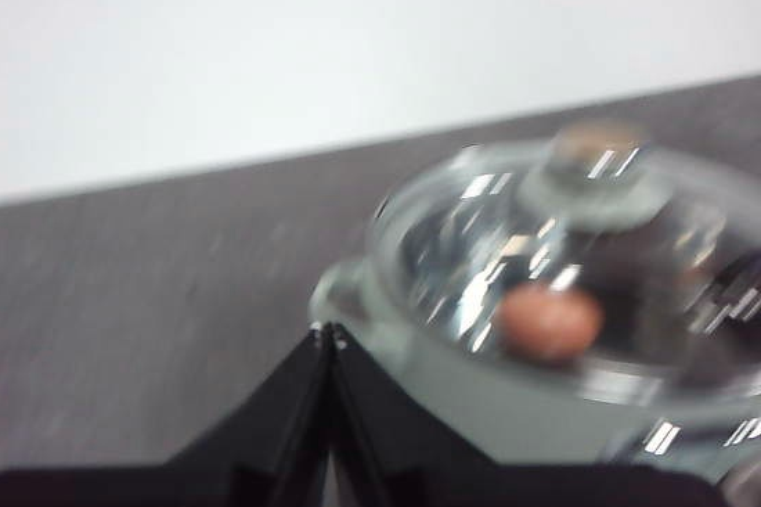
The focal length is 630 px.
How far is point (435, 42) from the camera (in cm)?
80.6
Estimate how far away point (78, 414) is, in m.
0.447
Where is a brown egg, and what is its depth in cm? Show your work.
Location: (547, 324)
Endpoints: (495, 313), (598, 333)
Size in pixels = √((598 - 495)² + (333 - 313)²) = 105 px
Actual size ≈ 6.1 cm
Depth = focal length · actual size / size in pixels = 630 · 6.1 / 105 = 36.6 cm
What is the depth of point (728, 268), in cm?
37.0
